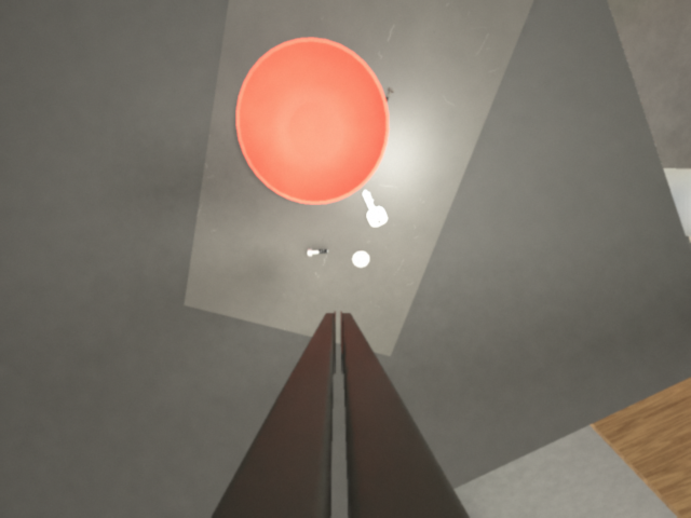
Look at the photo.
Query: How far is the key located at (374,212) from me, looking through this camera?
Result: It's 37.0 centimetres away.
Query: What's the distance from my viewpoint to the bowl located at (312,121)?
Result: The camera is 33.7 centimetres from the bowl located at (312,121).
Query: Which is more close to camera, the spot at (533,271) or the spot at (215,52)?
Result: Pretty sure it's the spot at (215,52).
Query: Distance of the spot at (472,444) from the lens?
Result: Close to 49.9 centimetres.
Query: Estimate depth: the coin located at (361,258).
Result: That's 39.1 centimetres.
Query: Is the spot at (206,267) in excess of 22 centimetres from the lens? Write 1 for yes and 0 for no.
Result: 1
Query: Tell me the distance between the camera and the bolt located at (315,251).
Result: Approximately 38.0 centimetres.
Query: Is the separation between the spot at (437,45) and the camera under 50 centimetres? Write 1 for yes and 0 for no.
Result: 1
